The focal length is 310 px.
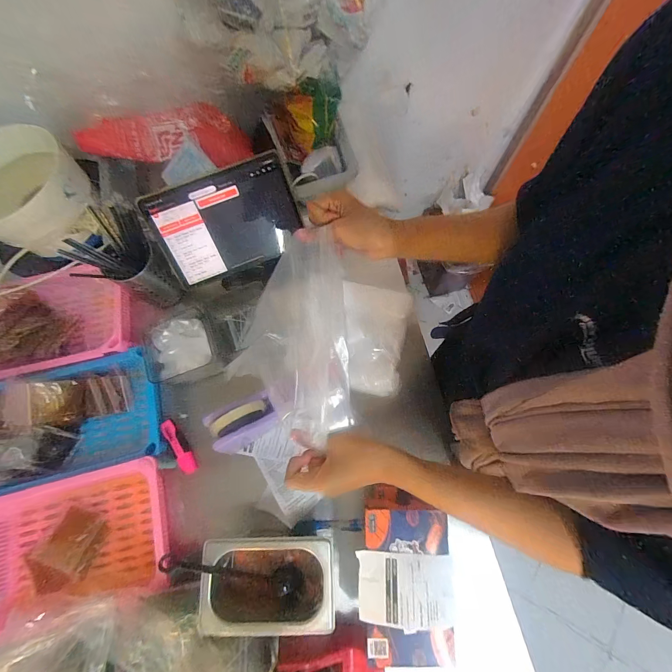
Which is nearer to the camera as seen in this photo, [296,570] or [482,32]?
[296,570]

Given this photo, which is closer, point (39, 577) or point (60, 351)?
point (39, 577)

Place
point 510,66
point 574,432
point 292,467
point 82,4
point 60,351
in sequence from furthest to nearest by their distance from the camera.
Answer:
point 510,66, point 60,351, point 82,4, point 292,467, point 574,432

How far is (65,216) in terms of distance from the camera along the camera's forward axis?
53.4 centimetres

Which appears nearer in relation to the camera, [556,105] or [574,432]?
[574,432]

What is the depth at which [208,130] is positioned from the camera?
55.1 cm

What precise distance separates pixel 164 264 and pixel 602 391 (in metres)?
0.611

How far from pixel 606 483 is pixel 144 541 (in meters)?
0.611

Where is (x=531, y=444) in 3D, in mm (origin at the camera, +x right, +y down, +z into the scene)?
(155, 86, 244)

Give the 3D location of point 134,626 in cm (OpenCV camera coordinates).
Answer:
(-24.5, 35.3, 37.5)

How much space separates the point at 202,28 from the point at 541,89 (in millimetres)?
812

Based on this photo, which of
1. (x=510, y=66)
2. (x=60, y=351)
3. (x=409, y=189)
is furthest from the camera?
(x=409, y=189)

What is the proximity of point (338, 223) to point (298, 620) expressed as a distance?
50.1 centimetres

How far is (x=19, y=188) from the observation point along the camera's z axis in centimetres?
61.5

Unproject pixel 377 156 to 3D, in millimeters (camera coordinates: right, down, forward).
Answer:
(121, -523, 899)

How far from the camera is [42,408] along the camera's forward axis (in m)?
0.508

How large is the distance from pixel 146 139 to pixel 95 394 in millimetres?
494

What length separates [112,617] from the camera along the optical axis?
1.218ft

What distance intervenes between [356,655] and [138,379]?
54.6 cm

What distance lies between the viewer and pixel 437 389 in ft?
1.762

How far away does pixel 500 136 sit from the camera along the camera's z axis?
91.3cm

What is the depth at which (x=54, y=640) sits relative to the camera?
33.2 centimetres

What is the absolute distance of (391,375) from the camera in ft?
1.823
